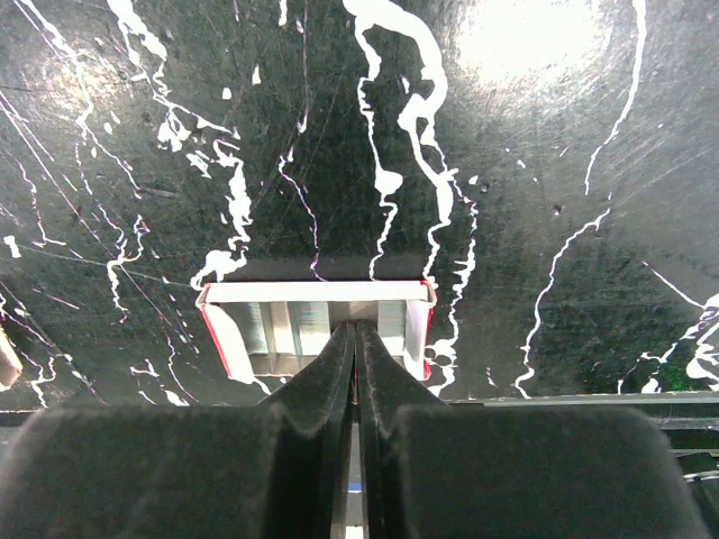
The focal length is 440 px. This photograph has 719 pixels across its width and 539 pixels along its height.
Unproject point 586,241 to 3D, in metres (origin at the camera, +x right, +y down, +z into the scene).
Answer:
(0.064, -0.009, 0.123)

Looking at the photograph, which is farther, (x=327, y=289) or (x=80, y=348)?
(x=80, y=348)

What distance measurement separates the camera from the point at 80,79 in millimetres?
98

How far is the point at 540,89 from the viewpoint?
96 mm

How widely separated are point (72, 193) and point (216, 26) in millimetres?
63

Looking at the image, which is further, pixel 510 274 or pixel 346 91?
pixel 510 274

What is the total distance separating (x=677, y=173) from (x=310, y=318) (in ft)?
0.361

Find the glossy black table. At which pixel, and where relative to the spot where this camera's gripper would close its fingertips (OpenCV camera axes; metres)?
(528,46), offset (0.036, -0.067, -0.059)

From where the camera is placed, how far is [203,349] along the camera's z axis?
16.2 centimetres

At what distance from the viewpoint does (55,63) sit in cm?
9.6

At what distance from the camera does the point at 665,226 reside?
0.118m

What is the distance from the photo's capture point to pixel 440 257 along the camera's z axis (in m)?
0.129

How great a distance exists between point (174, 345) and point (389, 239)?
0.092 metres

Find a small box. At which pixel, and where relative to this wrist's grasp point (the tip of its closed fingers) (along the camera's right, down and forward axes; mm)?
[316,292], offset (-12, -14, -16)

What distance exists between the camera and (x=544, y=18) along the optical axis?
8.7 cm

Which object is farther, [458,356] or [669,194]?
[458,356]

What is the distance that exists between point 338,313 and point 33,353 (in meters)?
0.122

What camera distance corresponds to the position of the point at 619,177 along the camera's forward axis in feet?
0.359

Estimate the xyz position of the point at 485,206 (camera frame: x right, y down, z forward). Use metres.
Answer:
(0.033, -0.018, 0.116)
